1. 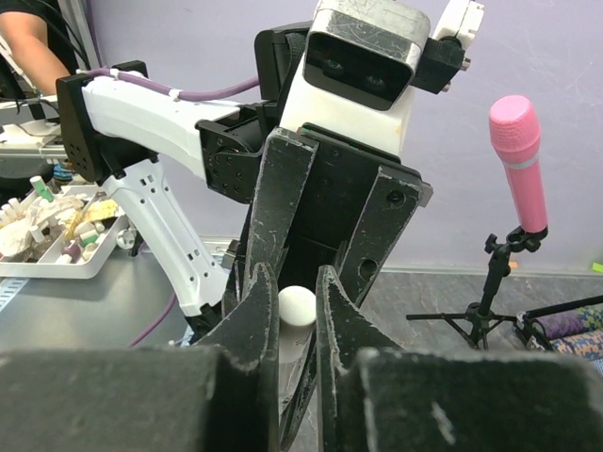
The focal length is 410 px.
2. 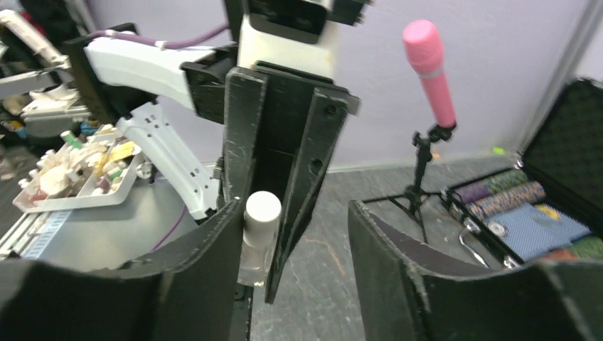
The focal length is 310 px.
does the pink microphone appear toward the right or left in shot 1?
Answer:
right
